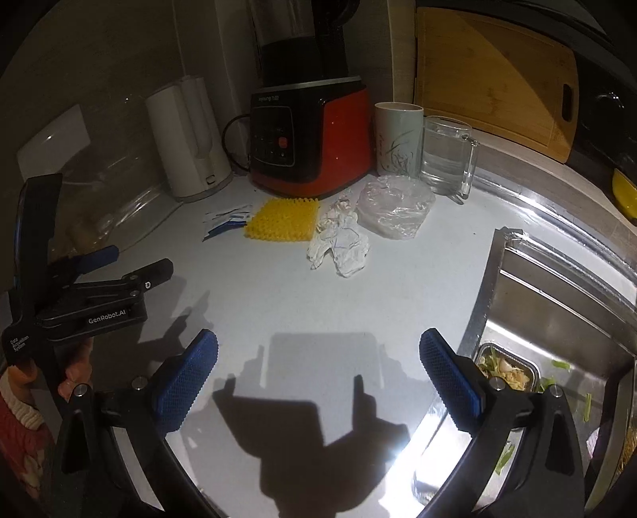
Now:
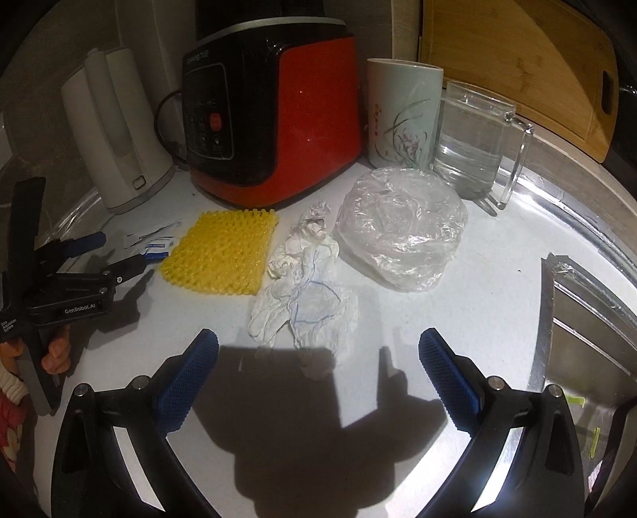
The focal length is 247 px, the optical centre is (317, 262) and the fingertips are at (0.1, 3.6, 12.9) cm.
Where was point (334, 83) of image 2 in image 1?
[354, 121]
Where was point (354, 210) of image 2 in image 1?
[366, 198]
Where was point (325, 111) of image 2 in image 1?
[349, 139]
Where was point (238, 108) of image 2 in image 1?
[299, 136]
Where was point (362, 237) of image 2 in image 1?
[370, 209]
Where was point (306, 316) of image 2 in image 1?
[341, 244]
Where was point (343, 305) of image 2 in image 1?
[360, 239]
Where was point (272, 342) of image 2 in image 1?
[321, 259]
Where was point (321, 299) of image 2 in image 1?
[348, 235]
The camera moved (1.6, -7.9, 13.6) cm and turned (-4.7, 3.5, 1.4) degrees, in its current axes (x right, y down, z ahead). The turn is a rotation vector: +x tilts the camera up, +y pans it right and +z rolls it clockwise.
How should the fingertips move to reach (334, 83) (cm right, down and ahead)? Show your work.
In image 1: (354, 121)
Lens distortion: too large to triangulate
Estimated depth ≈ 20.0 cm
Right of the camera ≈ 1.7 cm
Down from the camera ≈ -18.1 cm
From the fingertips = (right, down, depth) − fingertips = (1.7, -18.1, 20.0) − (0.1, 3.6, 12.9) = (1.6, -21.7, 7.1) cm
Between the fingers? no
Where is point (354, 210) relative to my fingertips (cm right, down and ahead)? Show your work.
In image 1: (366, 198)
Lens distortion: too large to triangulate
Estimated depth ≈ 19.7 cm
Right of the camera = (x − centre x) × depth / focal length = (354 − 317) × 19.7 / 247 = 3.0 cm
Down from the camera = (y − centre y) × depth / focal length = (210 − 262) × 19.7 / 247 = -4.1 cm
From the fingertips = (right, down, depth) − fingertips = (3.0, -4.1, 19.7) − (0.1, 3.6, 12.9) = (2.9, -7.7, 6.8) cm
Between the fingers? no
